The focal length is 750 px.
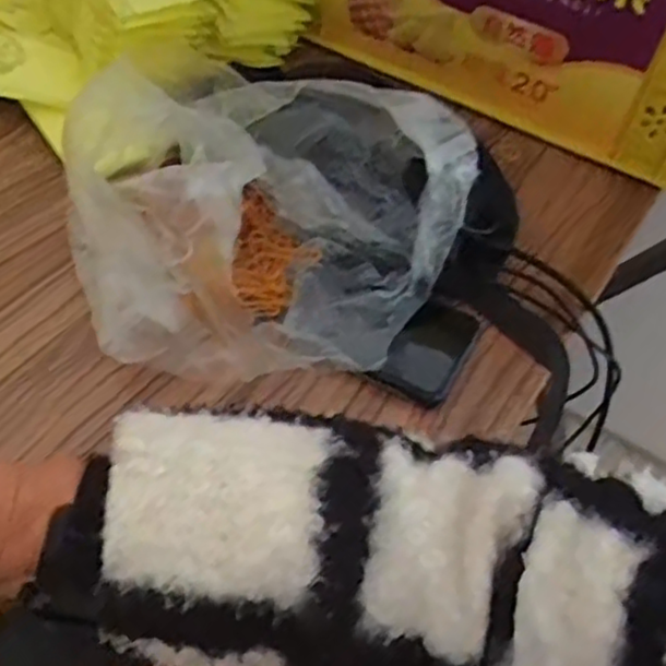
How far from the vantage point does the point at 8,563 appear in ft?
0.930

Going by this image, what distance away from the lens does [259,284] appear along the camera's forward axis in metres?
0.467

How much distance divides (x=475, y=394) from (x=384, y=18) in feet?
1.209

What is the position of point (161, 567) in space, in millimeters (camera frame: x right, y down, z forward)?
(-64, 88, 282)

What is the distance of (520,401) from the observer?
1.540 feet

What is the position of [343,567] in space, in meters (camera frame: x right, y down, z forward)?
(0.004, 0.092, 0.296)

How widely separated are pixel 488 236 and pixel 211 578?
31.3 centimetres

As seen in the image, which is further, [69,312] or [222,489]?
[69,312]

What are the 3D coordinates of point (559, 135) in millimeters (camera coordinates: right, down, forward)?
(191, -166, 638)

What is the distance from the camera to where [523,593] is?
0.949ft

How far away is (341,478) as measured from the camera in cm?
31.5

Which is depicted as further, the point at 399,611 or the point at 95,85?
the point at 95,85

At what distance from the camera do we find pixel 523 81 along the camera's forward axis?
24.28 inches

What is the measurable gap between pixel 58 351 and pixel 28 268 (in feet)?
0.256

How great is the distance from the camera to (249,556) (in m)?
0.289

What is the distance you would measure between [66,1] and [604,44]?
0.436 m

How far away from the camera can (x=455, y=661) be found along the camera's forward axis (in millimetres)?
295

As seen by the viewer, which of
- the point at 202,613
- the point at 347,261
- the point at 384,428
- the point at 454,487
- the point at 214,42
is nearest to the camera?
the point at 202,613

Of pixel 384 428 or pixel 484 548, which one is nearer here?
pixel 484 548

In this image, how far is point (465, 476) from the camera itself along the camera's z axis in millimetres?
326

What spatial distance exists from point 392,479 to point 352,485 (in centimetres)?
1.7

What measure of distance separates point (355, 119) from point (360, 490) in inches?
8.69

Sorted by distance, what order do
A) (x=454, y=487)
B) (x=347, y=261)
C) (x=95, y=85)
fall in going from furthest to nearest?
(x=347, y=261) → (x=95, y=85) → (x=454, y=487)
